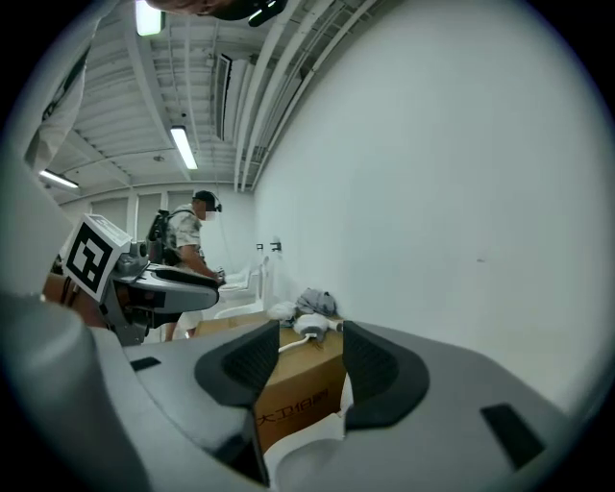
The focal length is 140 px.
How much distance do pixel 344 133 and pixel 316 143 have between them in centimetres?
32.1

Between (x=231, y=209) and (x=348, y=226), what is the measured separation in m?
3.416

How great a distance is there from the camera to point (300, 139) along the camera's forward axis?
1.179 m

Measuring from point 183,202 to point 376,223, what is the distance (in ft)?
13.559

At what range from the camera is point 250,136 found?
1673mm

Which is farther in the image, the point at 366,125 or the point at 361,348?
the point at 366,125

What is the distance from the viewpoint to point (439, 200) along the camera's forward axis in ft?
1.186

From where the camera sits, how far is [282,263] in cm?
170.0

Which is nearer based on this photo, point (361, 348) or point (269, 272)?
point (361, 348)

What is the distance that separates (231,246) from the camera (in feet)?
10.853

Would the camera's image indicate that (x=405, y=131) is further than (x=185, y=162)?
No

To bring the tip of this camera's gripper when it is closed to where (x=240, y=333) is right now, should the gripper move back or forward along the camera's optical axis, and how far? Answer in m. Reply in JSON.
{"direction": "back", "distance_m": 0.027}

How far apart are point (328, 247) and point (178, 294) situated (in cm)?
83.4

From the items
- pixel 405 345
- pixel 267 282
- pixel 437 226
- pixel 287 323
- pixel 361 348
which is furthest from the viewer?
pixel 267 282

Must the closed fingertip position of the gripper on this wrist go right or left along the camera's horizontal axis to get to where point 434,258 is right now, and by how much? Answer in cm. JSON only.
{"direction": "right", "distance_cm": 41.9}

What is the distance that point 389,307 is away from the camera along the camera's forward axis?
541 millimetres

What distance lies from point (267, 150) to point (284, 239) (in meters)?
1.463

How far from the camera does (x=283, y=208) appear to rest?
1599mm

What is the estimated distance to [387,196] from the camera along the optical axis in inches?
20.96

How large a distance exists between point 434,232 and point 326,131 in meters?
0.936

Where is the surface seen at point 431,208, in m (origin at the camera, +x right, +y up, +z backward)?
(0.406, 0.136, -0.388)

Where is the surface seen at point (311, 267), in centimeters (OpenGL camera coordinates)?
(1.9, -14.3, -110.0)

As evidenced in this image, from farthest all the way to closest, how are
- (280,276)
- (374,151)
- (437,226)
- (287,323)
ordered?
(280,276)
(287,323)
(374,151)
(437,226)

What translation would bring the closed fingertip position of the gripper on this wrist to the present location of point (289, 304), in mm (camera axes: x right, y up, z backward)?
(-122, -311, -812)

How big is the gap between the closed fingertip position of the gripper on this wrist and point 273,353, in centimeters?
3.7

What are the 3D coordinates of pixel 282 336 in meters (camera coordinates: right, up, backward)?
(-0.132, -0.440, -0.658)

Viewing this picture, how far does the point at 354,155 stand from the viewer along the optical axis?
26.14 inches
